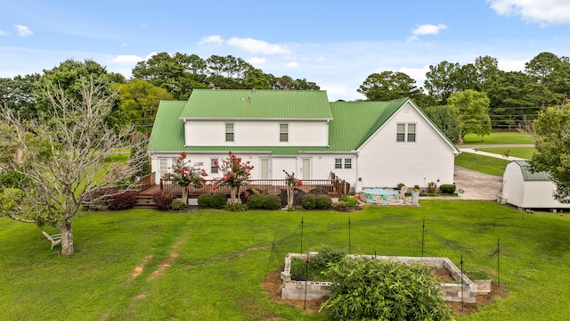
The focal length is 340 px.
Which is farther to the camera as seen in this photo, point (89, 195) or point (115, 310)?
point (89, 195)

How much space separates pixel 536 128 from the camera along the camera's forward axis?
56.5 ft

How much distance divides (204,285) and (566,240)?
1717 centimetres

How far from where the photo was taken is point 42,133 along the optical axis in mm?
14039

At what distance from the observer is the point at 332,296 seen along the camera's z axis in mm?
9586

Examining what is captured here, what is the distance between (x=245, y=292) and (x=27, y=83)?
221 ft

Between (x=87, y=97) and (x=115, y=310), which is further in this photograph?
(x=87, y=97)

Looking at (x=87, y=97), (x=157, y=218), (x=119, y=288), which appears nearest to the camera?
(x=119, y=288)

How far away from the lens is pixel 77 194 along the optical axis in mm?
24719

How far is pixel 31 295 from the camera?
34.7ft

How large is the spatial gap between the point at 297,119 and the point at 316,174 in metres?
4.66

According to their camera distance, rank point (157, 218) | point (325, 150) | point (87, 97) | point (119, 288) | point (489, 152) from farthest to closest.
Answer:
point (489, 152) > point (325, 150) > point (157, 218) > point (87, 97) > point (119, 288)

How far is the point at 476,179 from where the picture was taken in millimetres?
32438

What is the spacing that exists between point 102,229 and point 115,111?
81.2 feet

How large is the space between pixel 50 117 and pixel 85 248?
25.1 metres

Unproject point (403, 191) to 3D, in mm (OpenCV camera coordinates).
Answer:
(8455, 2185, 23938)

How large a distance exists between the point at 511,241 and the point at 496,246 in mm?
1395

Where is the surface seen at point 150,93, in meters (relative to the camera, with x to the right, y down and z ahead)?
(-22.01, -10.97, 54.91)

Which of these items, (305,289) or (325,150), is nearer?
(305,289)

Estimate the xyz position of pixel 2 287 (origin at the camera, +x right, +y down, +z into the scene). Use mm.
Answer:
(-9351, 4197, 11133)

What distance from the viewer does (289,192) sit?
2219 cm

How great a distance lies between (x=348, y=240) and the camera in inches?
629

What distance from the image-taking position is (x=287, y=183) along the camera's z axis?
22188 mm
